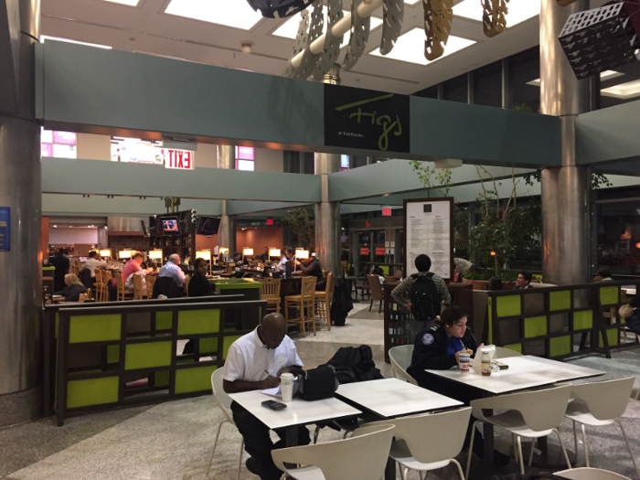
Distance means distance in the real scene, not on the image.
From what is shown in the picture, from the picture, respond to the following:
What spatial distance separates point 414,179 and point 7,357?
23.0ft

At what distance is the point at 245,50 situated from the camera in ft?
32.9

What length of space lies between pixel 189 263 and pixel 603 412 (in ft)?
38.4

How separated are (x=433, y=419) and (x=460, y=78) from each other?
1095cm

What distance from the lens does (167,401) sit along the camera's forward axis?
491 cm

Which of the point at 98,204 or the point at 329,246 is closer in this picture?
the point at 329,246

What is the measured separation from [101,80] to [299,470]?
3785 mm

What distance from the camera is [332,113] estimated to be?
219 inches

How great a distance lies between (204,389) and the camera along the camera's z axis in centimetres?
507

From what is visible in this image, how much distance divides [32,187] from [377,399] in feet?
11.7

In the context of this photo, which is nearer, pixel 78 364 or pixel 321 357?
pixel 78 364

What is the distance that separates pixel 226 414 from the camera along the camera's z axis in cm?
329

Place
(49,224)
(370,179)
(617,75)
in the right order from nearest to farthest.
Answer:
1. (617,75)
2. (370,179)
3. (49,224)

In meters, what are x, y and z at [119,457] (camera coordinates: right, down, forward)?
(-1.44, 1.56, 3.65)

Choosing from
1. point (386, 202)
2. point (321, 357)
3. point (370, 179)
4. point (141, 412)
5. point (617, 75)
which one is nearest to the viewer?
point (141, 412)

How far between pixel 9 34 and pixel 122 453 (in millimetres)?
3177

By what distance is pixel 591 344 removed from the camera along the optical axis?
22.4ft

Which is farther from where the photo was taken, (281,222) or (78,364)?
(281,222)

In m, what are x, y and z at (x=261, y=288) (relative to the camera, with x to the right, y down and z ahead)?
(-0.95, 0.80, 8.34)

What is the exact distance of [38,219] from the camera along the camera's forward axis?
4.62m

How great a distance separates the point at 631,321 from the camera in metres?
4.75

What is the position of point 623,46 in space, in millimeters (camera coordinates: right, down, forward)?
(1618, -1035, 2709)

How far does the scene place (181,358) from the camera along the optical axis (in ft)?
17.0
